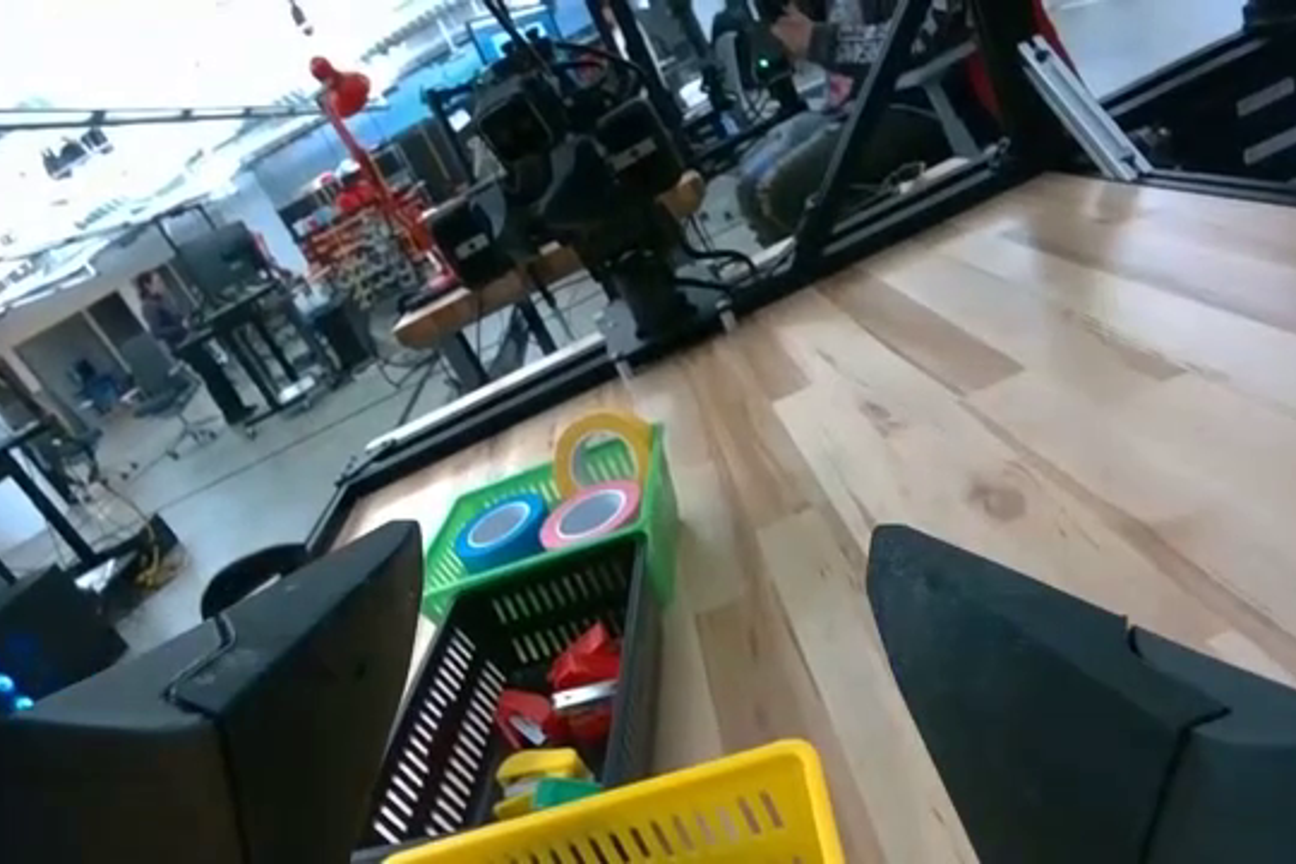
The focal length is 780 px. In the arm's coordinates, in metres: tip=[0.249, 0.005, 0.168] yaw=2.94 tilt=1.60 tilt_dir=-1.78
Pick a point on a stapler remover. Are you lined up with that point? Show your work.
Stapler remover: pixel (579, 678)
Where the gripper would land if it went straight down: below the picture
Error right in the picture ≈ -0.086 m
Error up in the picture ≈ 0.202 m
Picture right, in the arm's axes = (cos(yaw), sin(yaw)) = (cos(2.94), sin(2.94)) = (-0.980, 0.200)
Picture up, in the arm's axes = (-sin(yaw), cos(yaw)) = (-0.200, -0.980)
Move = error right × picture right + error up × picture up = -0.086 × (-0.980, 0.200) + 0.202 × (-0.200, -0.980) = (0.044, -0.215) m
Target = tip + move = (0.249, 0.005) + (0.044, -0.215) = (0.293, -0.210) m
Length of the move = √(0.044² + (-0.215)²) = 0.219 m
Lined up (within 0.02 m)? 0.219 ≥ 0.02, so no
